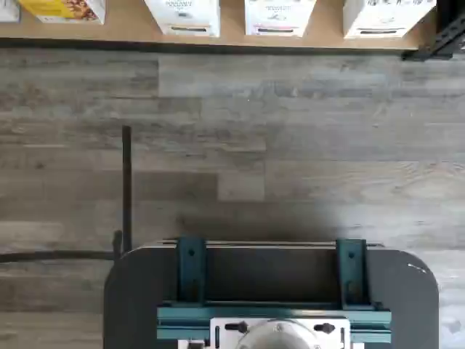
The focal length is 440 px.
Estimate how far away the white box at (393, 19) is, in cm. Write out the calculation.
Physical size ≈ 14.6 cm
Edge pixels: (343, 19), (421, 19)
Apparent size = 421 - 343 = 78 px
Distance from the camera = focal length * physical size / apparent size = 440 * 14.6 / 78 = 82.4 cm
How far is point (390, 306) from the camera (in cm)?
64.7
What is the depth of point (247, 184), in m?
0.988
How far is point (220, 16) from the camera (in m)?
0.927
